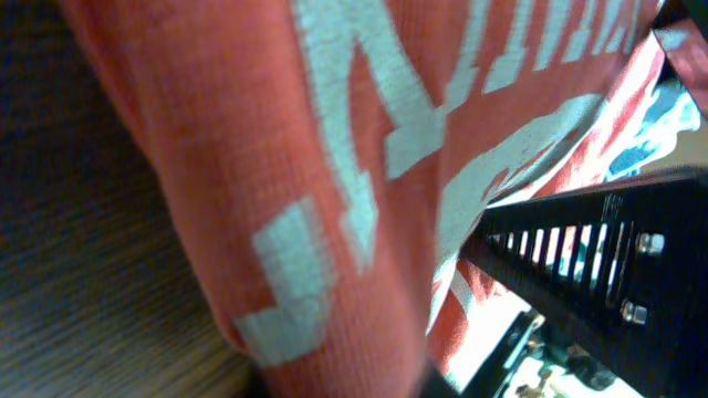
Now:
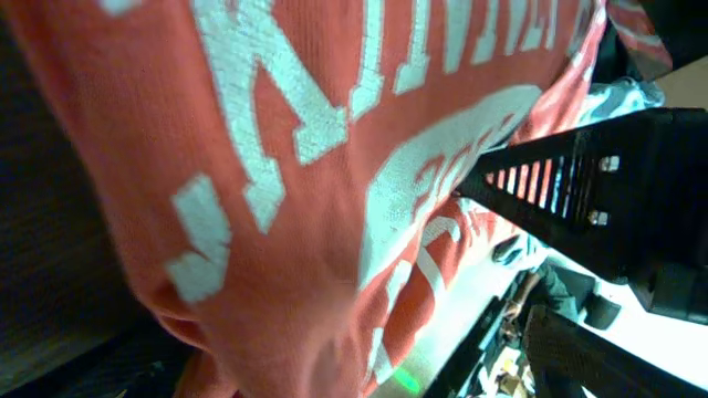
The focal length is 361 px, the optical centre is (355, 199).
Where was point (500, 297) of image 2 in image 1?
[526, 312]
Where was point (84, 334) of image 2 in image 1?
moved
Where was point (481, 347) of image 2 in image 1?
[507, 366]
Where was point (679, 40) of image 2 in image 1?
out of view
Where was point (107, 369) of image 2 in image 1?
on the gripper
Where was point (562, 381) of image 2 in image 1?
on the gripper
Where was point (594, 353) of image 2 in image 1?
on the gripper
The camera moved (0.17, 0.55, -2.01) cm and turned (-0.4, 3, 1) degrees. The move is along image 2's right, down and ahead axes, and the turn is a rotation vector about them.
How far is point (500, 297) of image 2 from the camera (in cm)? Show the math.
In image 1: (526, 312)
Lens distortion: small
Corrected for the turn = (526, 312) rotated by (0.4, -3, -1) degrees = (505, 304)
Shift in y = 304 - 297 = 7 px, too small to triangulate
Estimated depth: about 58.8 cm
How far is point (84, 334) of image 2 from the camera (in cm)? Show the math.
In image 1: it moved, so can't triangulate
Estimated depth: about 7.9 cm
